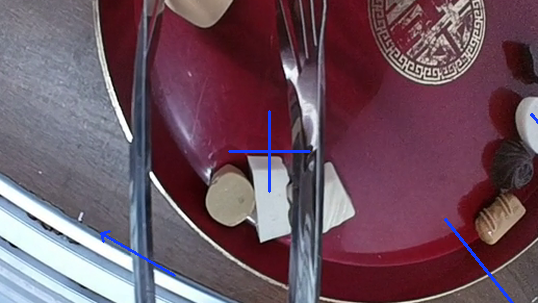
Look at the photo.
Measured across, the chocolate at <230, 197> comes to 0.024 m.
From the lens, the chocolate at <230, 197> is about 0.156 m away.
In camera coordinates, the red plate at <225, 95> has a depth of 0.157 m.
